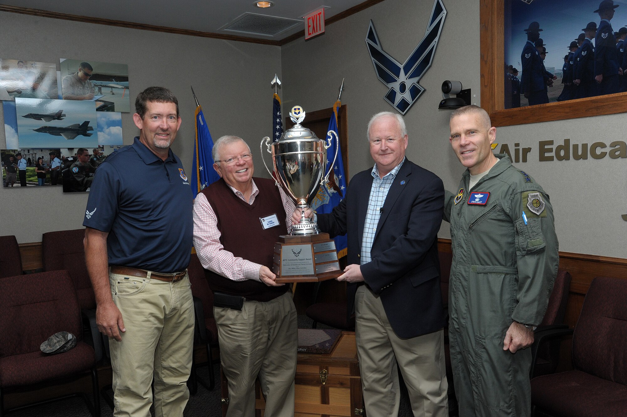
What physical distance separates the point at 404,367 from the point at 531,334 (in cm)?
60

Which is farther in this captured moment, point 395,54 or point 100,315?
point 395,54

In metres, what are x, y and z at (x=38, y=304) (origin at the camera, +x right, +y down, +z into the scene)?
(-1.78, 0.62, 2.99)

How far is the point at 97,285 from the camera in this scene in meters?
1.90

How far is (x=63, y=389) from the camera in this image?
10.4 feet

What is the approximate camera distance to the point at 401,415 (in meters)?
2.78

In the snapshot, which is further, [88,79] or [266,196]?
[88,79]

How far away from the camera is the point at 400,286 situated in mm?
2092

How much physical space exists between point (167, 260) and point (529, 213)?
1.49m

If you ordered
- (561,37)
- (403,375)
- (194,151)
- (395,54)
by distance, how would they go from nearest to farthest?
1. (403,375)
2. (561,37)
3. (395,54)
4. (194,151)

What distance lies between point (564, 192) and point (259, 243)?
6.35 feet

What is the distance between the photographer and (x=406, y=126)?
4027 millimetres

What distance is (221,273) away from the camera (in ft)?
6.77

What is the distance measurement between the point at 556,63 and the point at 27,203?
4.63 metres

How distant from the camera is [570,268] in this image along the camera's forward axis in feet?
9.25

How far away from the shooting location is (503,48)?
3166 mm

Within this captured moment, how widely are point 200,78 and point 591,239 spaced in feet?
13.9

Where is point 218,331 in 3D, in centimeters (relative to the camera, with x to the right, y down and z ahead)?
(-46, 59, 223)

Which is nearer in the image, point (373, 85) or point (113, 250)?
point (113, 250)

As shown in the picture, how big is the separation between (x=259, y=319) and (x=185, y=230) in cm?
53

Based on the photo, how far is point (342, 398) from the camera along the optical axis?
8.10 ft

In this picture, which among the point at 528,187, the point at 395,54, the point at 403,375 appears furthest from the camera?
the point at 395,54

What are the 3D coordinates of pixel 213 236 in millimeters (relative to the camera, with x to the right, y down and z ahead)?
(-459, 127, 2119)
